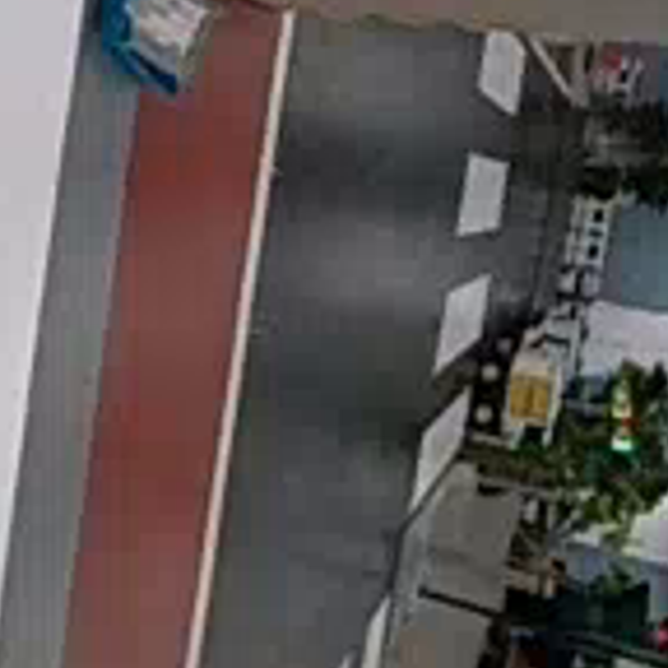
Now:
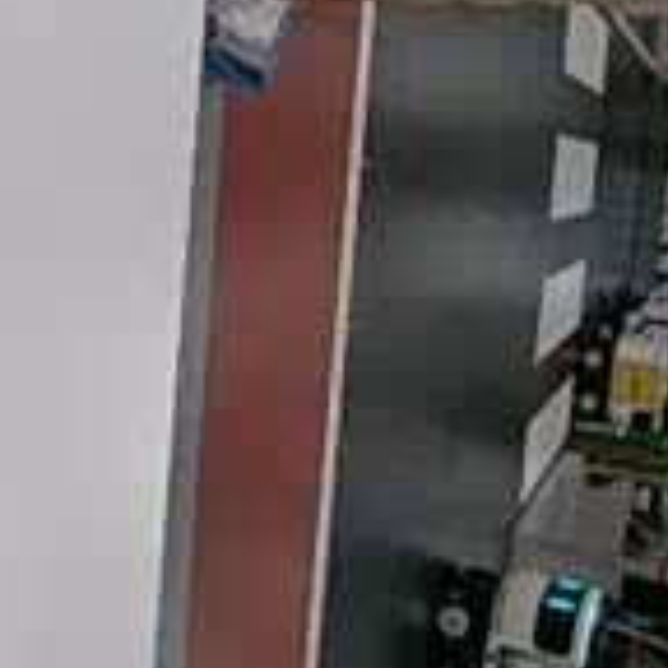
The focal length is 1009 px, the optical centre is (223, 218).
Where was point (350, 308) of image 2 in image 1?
[252, 313]
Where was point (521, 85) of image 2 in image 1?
[435, 104]
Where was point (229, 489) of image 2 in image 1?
[118, 489]
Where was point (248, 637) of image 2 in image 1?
[128, 637]
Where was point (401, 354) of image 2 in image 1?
[301, 361]
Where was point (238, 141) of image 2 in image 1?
[149, 142]
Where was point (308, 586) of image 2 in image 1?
[193, 587]
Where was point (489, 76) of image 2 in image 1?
[405, 92]
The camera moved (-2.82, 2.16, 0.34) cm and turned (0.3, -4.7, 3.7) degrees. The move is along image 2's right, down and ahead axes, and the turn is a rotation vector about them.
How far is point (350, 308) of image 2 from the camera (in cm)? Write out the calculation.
In image 1: (252, 313)
Lens distortion: small
Without the rotation = (252, 313) rotated by (-0.3, 4.7, -3.7) degrees = (342, 314)
Shift in x = 342 - 350 = -8 px, too small to triangulate
Estimated depth ≈ 324.7 cm
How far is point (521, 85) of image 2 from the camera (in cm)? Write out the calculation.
In image 1: (435, 104)
Lens distortion: small
Without the rotation = (435, 104) rotated by (-0.3, 4.7, -3.7) degrees = (515, 91)
Shift in x = 515 - 521 = -6 px, too small to triangulate
Estimated depth ≈ 536.6 cm
